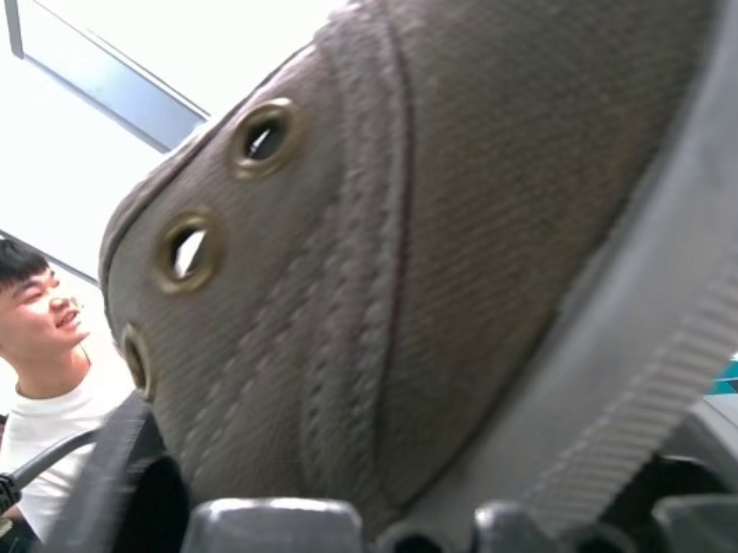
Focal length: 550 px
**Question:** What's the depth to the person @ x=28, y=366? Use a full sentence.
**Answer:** The estimated depth of the person @ x=28, y=366 from the camera is 90.1 centimeters.

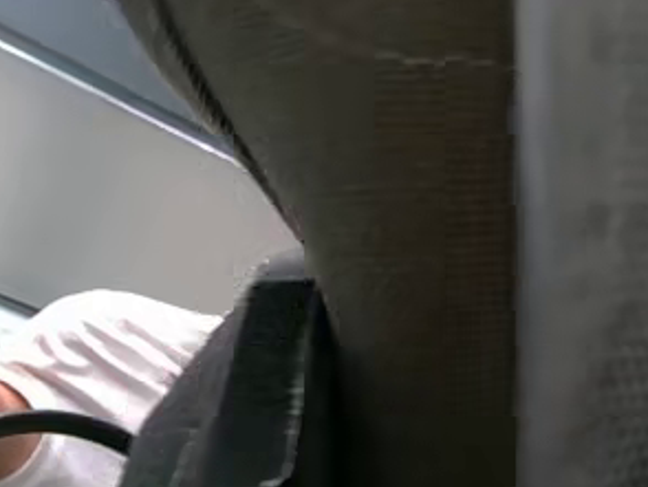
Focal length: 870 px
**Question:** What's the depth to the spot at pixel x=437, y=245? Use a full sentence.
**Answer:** The estimated depth of the spot at pixel x=437, y=245 from the camera is 7.0 centimeters.

